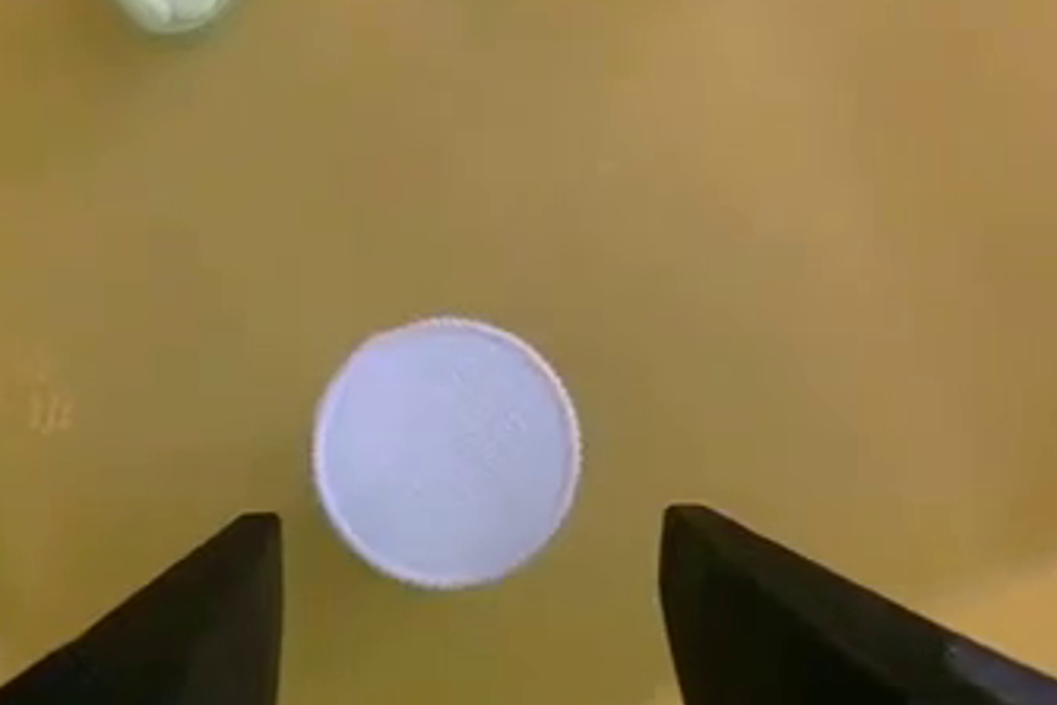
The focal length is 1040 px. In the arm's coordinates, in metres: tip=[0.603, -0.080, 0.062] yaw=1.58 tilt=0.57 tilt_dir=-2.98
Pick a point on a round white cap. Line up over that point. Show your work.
Round white cap: pixel (450, 447)
Going straight down, the gripper lands at: (496, 564)
Offset right in the image: about -0.004 m
Offset up in the image: about 0.011 m
Image right, in the arm's axes = (cos(yaw), sin(yaw)) = (cos(1.58), sin(1.58)) = (-0.009, 1.000)
Image up, in the arm's axes = (-sin(yaw), cos(yaw)) = (-1.000, -0.009)
Move = offset right * image right + offset up * image up = -0.004 * (-0.009, 1.000) + 0.011 * (-1.000, -0.009) = (-0.011, -0.004) m
Goal = tip + move = (0.603, -0.080) + (-0.011, -0.004) = (0.592, -0.084) m
Distance to move = sqrt((-0.011)^2 + (-0.004)^2) = 0.012 m
Lined up already (within 0.02 m)? 0.012 < 0.02, so yes
